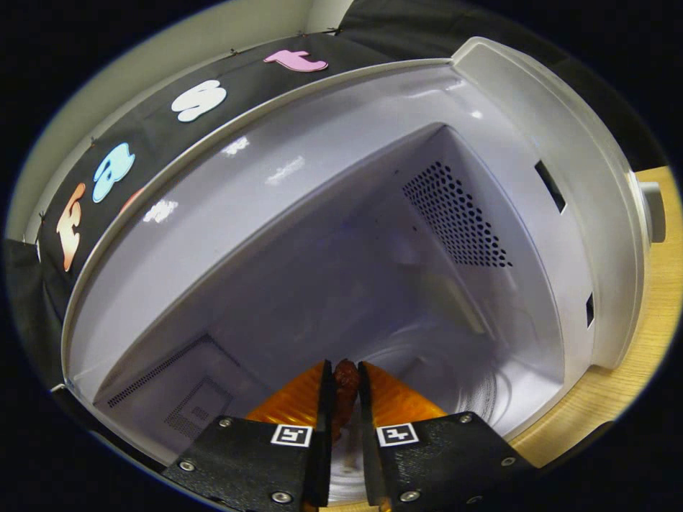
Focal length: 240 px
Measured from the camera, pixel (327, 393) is 98 millimetres away.
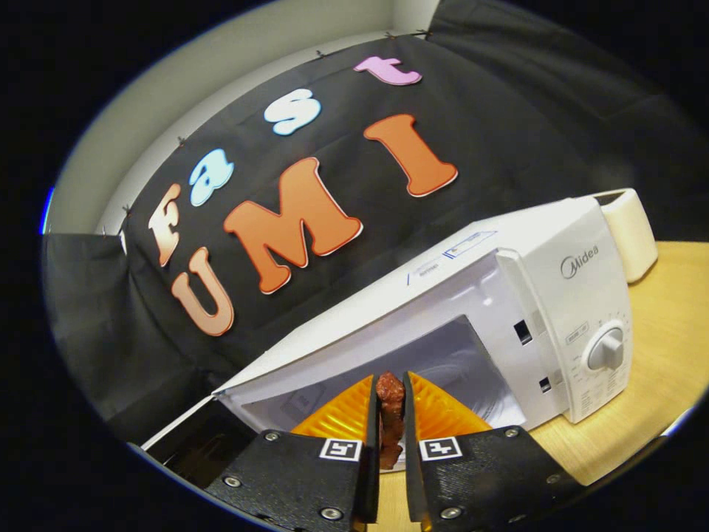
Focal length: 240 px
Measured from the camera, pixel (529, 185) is 479 millimetres away.
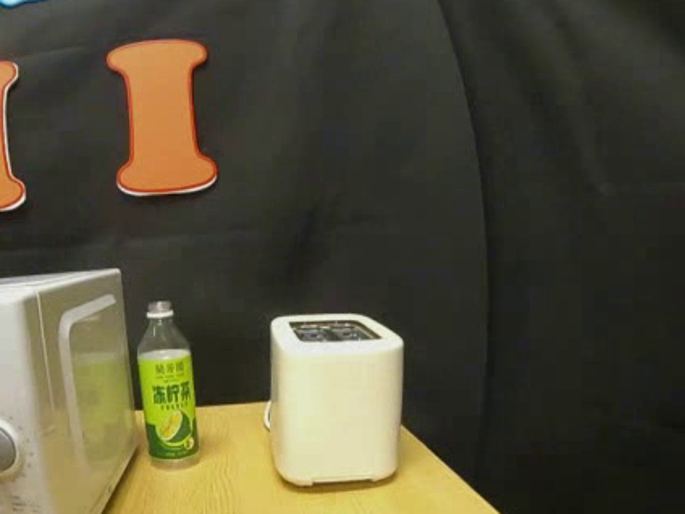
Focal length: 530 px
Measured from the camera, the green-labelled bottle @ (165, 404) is 513 millimetres away.
